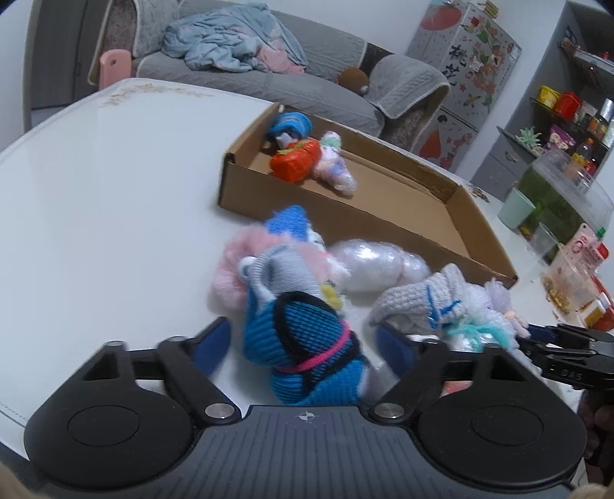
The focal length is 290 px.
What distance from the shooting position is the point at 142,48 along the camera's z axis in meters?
0.859

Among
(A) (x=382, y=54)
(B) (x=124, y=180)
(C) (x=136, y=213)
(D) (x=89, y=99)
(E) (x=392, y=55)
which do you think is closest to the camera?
(C) (x=136, y=213)

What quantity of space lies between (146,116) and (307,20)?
1.551 metres

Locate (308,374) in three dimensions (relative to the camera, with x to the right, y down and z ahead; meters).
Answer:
(0.001, 0.051, 0.120)

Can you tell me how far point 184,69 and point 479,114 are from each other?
5.410 ft

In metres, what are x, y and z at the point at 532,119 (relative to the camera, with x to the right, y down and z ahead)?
(1.283, -0.791, 1.088)

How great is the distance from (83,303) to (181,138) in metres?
0.248

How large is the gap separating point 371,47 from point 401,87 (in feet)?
1.996

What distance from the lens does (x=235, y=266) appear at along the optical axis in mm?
160

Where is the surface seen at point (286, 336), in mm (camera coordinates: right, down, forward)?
(-8, 33, 121)

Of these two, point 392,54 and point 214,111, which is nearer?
point 214,111

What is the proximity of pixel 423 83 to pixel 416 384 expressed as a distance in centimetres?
139.6

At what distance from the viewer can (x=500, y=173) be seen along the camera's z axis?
131.0 cm

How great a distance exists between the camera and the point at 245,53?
40.18 inches

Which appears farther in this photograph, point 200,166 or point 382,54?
point 382,54

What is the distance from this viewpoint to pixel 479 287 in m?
0.224

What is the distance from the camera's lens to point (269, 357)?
0.407 ft

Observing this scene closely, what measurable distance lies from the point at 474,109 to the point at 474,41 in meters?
0.449

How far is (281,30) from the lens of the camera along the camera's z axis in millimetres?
1233

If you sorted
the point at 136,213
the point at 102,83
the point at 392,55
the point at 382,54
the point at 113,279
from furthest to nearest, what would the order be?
the point at 382,54 → the point at 392,55 → the point at 102,83 → the point at 136,213 → the point at 113,279

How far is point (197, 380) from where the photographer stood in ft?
0.243

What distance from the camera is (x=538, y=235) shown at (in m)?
0.496

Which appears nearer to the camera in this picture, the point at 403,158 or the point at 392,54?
the point at 403,158
